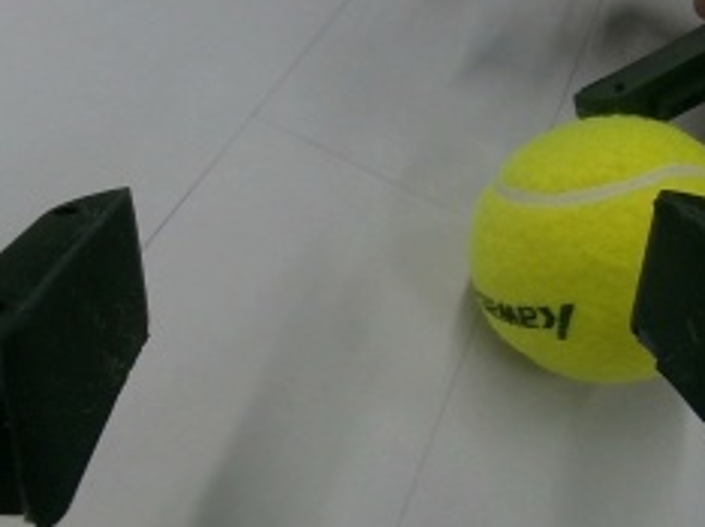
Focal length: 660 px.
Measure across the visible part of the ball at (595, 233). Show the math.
Actual size ≈ 6.2 cm
Endpoints: (528, 357), (656, 121)
Size in pixels = √((656 - 528)² + (357 - 121)²) = 268 px
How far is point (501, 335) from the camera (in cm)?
17.0
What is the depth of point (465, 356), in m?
0.183
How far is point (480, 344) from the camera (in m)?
0.185
